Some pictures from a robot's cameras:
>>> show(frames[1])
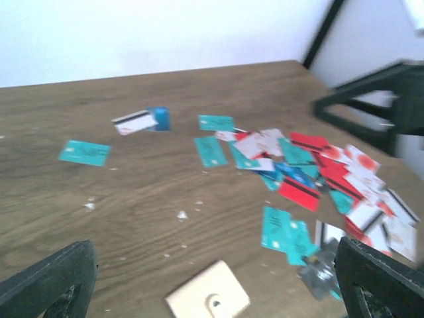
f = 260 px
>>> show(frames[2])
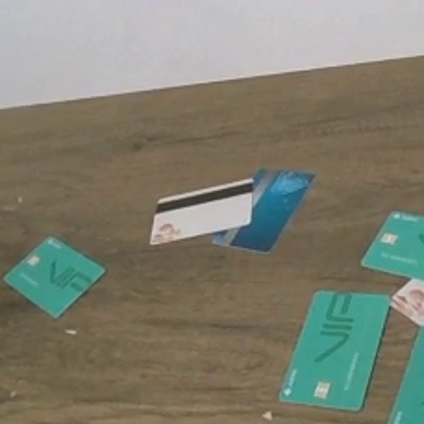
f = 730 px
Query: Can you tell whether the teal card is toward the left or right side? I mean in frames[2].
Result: right
